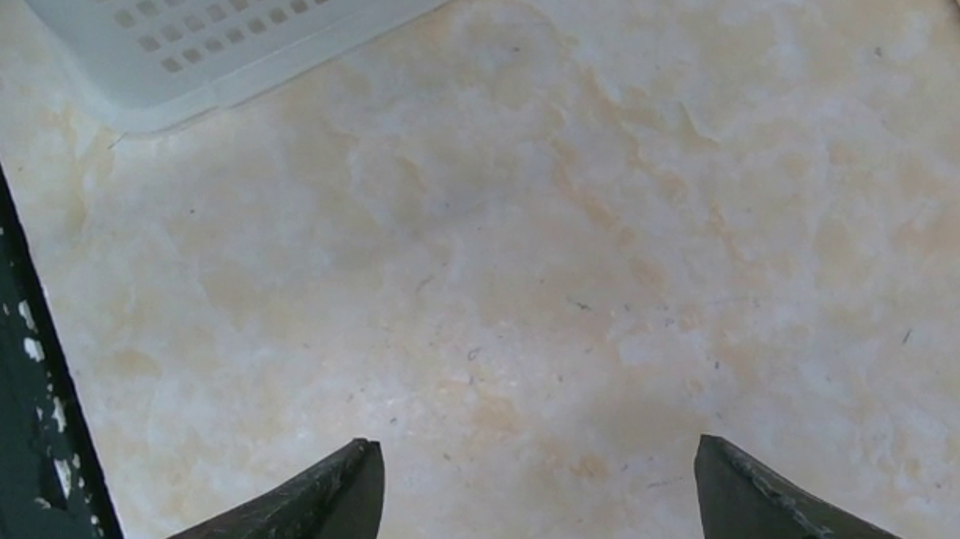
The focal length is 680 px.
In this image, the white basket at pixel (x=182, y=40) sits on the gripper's left.
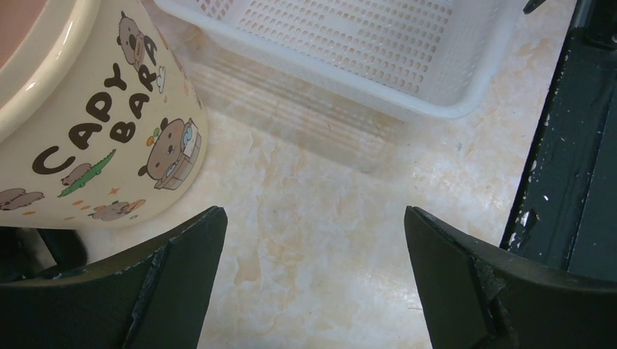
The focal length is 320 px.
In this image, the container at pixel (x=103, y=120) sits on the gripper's left.
